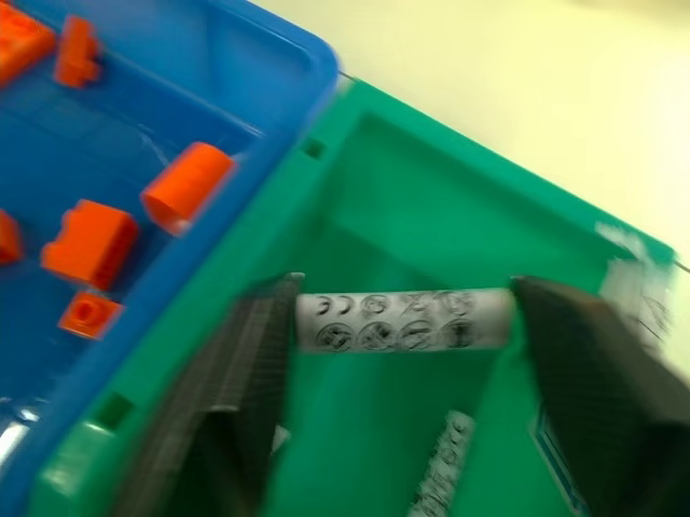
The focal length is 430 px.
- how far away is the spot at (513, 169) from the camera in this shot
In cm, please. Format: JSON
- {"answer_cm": 13.8}
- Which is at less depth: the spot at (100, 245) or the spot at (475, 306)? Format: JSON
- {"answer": "spot at (475, 306)"}
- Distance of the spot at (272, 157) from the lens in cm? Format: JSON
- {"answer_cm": 13.8}
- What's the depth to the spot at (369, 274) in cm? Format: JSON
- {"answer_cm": 18.7}
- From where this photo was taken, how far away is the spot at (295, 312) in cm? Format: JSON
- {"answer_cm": 9.6}
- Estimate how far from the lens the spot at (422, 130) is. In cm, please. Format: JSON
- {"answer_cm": 13.8}
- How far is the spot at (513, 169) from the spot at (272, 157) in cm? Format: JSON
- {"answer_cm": 7.9}
